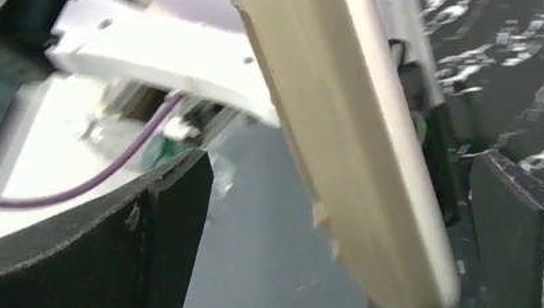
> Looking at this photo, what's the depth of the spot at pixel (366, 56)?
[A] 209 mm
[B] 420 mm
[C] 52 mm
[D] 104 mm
[D]
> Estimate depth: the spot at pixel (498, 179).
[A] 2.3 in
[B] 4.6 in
[B]
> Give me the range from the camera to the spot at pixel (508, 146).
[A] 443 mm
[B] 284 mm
[A]
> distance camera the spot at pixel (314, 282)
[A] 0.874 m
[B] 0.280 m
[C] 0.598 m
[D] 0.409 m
[C]
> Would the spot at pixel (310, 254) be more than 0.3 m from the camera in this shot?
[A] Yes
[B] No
[A]
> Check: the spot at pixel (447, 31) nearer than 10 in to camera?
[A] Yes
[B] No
[B]
